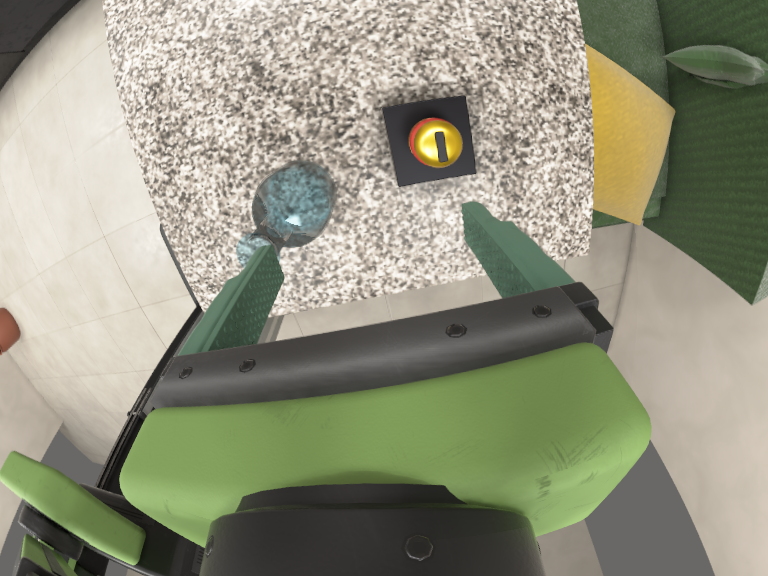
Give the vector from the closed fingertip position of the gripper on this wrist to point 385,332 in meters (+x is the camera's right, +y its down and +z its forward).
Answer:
(0.009, 0.037, -0.110)

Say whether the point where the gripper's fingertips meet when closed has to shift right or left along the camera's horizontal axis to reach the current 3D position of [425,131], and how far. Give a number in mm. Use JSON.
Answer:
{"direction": "right", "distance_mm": 51}

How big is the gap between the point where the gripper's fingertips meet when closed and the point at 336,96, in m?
0.285

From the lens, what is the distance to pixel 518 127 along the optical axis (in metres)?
0.385

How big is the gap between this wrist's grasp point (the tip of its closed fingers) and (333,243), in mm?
295

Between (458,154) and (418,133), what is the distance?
0.048 metres

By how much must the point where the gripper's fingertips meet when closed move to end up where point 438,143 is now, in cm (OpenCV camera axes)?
(6.4, -12.0, 11.9)

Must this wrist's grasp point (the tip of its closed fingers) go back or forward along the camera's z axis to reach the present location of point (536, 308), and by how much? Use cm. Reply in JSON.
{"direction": "back", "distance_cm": 11.5}

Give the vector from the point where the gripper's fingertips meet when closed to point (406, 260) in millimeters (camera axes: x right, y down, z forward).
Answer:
(43, -15, 304)

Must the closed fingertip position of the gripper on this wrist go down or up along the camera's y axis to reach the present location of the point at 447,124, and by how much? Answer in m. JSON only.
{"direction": "up", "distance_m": 0.142}

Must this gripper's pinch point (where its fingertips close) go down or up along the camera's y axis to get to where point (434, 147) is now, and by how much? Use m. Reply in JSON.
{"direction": "up", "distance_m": 0.117}

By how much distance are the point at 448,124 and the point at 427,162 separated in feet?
0.155

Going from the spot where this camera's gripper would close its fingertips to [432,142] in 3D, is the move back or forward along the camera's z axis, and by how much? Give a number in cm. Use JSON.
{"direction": "forward", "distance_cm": 12.2}

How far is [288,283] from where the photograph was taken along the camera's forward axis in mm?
500

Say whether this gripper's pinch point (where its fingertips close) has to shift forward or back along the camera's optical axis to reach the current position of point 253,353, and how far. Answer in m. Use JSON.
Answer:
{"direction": "back", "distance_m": 0.107}

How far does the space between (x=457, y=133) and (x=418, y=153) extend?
4.7cm

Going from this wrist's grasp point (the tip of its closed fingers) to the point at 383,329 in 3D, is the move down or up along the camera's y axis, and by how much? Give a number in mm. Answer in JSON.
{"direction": "down", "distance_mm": 37}

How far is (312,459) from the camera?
0.048 m

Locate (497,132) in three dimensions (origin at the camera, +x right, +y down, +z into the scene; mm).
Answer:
(156, -213, 389)

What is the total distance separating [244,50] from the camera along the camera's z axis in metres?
0.315
